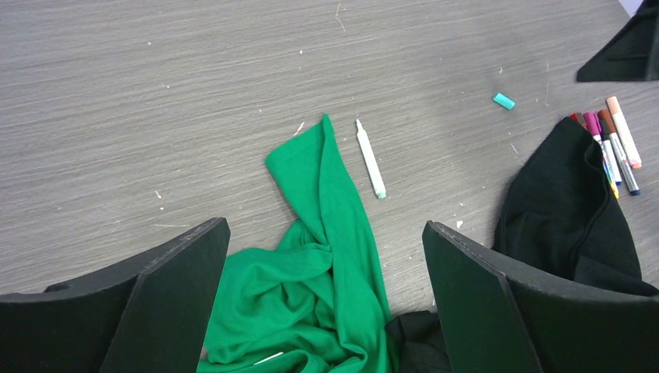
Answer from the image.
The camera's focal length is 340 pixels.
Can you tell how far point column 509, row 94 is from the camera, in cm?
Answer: The depth is 51.3 cm.
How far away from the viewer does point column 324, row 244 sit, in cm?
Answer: Estimated at 35.8 cm.
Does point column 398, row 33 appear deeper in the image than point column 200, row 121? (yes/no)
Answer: Yes.
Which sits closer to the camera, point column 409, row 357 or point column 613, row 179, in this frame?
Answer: Point column 409, row 357 is closer.
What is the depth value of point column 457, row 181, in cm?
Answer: Roughly 45.0 cm from the viewpoint.
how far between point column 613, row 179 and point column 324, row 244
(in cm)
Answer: Straight line: 44.0 cm.
